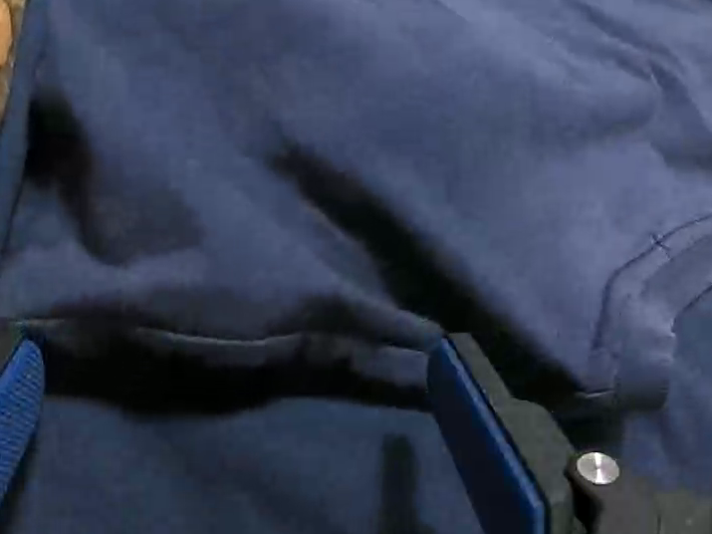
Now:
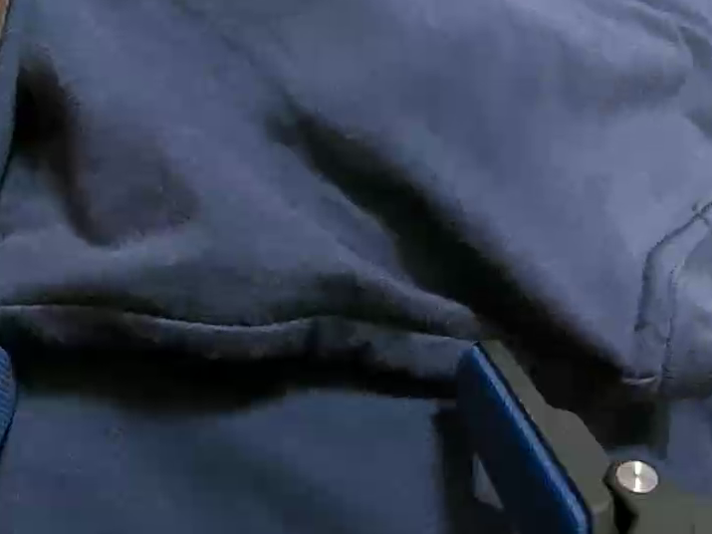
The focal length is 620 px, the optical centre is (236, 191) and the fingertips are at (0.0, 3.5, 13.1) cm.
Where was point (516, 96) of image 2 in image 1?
[489, 129]
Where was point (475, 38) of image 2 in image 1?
[453, 74]
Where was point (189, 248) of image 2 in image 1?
[193, 269]
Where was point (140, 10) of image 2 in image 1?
[147, 45]
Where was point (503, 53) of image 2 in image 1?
[478, 88]
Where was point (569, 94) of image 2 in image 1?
[539, 127]
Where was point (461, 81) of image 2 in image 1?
[438, 115]
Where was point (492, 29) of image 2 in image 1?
[469, 65]
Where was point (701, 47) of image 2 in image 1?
[668, 81]
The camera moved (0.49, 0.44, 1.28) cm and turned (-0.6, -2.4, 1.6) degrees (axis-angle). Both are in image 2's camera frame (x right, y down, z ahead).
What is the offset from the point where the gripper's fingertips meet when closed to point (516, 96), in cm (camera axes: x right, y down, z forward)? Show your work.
In image 1: (489, 129)
Lens distortion: too large to triangulate
Depth ≈ 14.0 cm
Right of the camera ≈ 6.9 cm
Down from the camera ≈ -2.3 cm
Offset = (right, down, depth) - fingertips = (6.9, -2.3, 14.0) - (0.0, 3.5, 13.1) = (6.9, -5.8, 0.9) cm
Would closing now pinch that exact spot? no
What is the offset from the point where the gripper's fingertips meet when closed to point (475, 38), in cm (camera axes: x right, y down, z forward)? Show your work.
In image 1: (453, 74)
Lens distortion: too large to triangulate
Depth ≈ 14.4 cm
Right of the camera ≈ 6.0 cm
Down from the camera ≈ -3.8 cm
Offset = (right, down, depth) - fingertips = (6.0, -3.8, 14.4) - (0.0, 3.5, 13.1) = (6.0, -7.3, 1.3) cm
Would closing now pinch that exact spot? no
